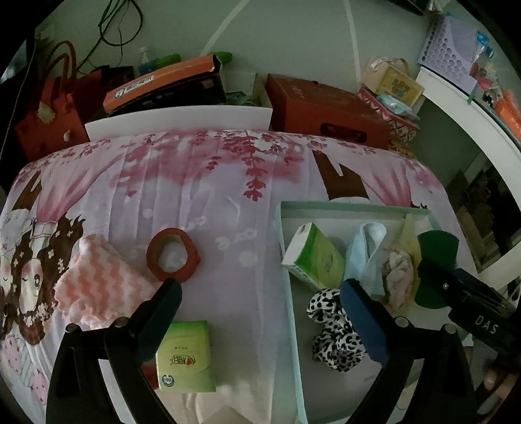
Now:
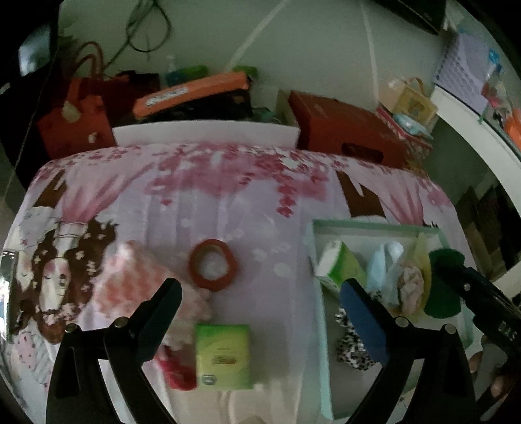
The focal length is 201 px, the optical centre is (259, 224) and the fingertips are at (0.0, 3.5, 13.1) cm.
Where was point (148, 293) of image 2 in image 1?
[105, 289]
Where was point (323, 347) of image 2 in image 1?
[293, 344]
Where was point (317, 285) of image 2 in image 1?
[286, 274]
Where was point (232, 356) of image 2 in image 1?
[190, 356]
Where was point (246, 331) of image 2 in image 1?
[204, 328]
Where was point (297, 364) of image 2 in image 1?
[267, 363]
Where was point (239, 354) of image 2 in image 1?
[198, 353]
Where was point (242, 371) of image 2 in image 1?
[203, 372]
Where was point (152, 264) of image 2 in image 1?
[108, 258]
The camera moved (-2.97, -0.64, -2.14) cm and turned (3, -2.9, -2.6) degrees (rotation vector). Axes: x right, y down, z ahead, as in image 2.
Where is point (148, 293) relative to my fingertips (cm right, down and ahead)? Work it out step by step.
In image 1: (105, 289)
Lens distortion: too large to triangulate
Depth ≈ 15.7 cm
Right of the camera ≈ -10.3 cm
Down from the camera ≈ 6.4 cm
From the fingertips = (right, down, depth) - fingertips = (-10.3, 6.4, 15.7) - (0.0, 3.5, 13.1) = (-10.3, 2.9, 2.6) cm
Would closing now pinch that exact spot? no
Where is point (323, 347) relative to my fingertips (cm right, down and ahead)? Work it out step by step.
In image 1: (293, 344)
Lens distortion: too large to triangulate
Depth ≈ 16.0 cm
Right of the camera ≈ 6.1 cm
Down from the camera ≈ 11.8 cm
From the fingertips = (right, down, depth) - fingertips = (6.1, 11.8, 16.0) - (0.0, 3.5, 13.1) = (6.1, 8.3, 2.9) cm
Would closing now pinch that exact spot? no
